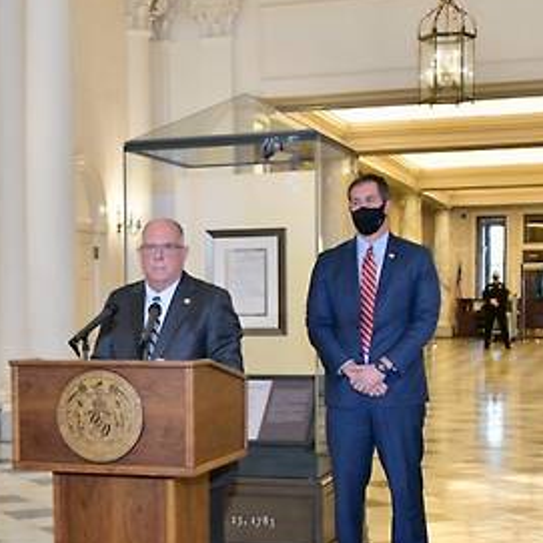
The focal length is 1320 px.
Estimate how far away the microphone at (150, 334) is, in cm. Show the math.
Edges: (155, 302), (146, 360)
Physical size parallel to the image plane ~ 19.8 cm
Apparent size = sqrt((155 - 146)**2 + (360 - 302)**2) = 59 px
Distance from the camera = focal length * physical size / apparent size = 1320 * 19.8 / 59 = 443.0 cm
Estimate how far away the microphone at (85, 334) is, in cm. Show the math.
Edges: (105, 304), (77, 357)
Physical size parallel to the image plane ~ 19.5 cm
Apparent size = sqrt((105 - 77)**2 + (357 - 304)**2) = 60 px
Distance from the camera = focal length * physical size / apparent size = 1320 * 19.5 / 60 = 429.0 cm
